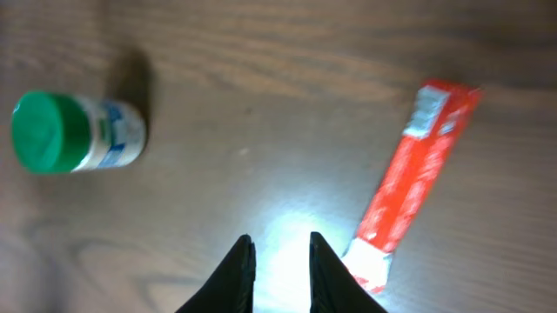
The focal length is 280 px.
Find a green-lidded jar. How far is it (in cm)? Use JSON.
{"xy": [76, 134], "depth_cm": 22.1}
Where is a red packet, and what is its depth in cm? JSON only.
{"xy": [446, 104], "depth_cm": 18.3}
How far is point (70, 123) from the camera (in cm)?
21.8
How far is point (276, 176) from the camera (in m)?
0.238
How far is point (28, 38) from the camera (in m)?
0.356
